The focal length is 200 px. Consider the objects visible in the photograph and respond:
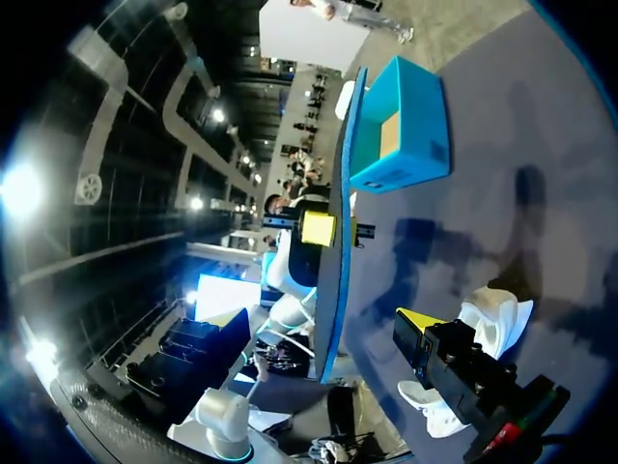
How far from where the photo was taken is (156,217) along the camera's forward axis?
4.75 meters

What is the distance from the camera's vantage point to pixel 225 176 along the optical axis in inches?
288.70

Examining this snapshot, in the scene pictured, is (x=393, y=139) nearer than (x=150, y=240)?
Yes

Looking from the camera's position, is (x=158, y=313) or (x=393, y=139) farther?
(x=158, y=313)

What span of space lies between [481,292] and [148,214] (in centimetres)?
686.4

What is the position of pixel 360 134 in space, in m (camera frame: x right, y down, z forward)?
(0.143, -0.384, 0.683)

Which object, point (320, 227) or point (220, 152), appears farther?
point (220, 152)

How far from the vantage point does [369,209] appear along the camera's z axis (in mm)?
769

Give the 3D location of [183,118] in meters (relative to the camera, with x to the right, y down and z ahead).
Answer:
(-4.389, -3.781, 4.496)

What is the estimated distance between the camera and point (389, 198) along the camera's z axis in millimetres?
623

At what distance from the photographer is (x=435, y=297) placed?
37.0cm

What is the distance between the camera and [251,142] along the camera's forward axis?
24.482ft

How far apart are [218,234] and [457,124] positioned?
8135mm

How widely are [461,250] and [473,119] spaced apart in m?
0.28

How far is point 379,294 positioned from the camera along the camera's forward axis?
1.972 feet

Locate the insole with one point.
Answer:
(491, 323)

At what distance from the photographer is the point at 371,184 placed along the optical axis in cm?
59.2

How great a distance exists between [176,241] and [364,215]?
719.7 cm
